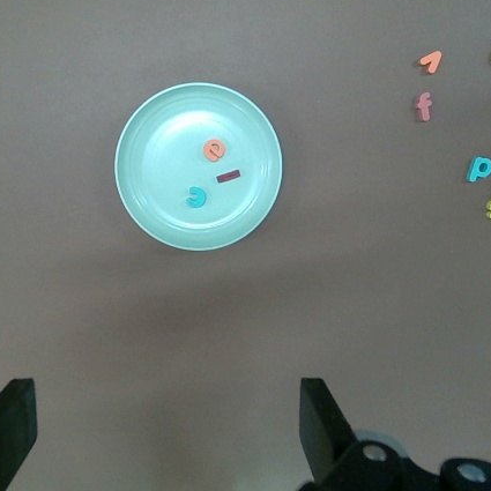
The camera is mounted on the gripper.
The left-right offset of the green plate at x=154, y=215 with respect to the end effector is four centimetres left.
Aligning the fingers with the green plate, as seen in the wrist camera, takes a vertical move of three centimetres up.
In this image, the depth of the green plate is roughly fifty-five centimetres.
